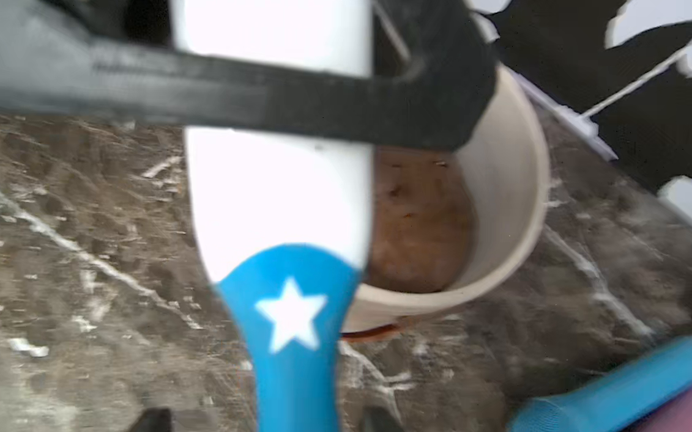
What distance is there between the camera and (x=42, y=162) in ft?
1.135

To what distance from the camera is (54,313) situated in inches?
12.27

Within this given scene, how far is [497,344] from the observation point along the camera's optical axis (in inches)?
17.08

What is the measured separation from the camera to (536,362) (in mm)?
441

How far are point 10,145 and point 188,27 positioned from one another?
0.411 metres

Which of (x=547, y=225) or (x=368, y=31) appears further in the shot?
(x=547, y=225)

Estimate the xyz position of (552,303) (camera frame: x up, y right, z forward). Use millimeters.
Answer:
(-79, 197, 469)

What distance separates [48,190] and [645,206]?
64.5 centimetres

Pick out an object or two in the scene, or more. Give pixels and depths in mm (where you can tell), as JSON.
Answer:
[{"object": "terracotta saucer", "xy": [369, 324]}, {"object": "white brush", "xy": [268, 21], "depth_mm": 65}]

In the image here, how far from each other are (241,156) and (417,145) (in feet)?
0.108

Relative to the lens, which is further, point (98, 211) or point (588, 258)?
point (588, 258)

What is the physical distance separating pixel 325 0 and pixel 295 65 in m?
0.011

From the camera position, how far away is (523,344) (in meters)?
0.443

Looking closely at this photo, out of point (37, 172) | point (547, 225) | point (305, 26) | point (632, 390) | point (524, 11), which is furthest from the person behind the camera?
point (524, 11)

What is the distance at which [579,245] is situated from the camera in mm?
503

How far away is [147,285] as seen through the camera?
1.130 ft

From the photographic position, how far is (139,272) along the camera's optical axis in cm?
34.5

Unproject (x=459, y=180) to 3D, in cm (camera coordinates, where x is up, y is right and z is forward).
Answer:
(2.8, 8.7, 35.8)
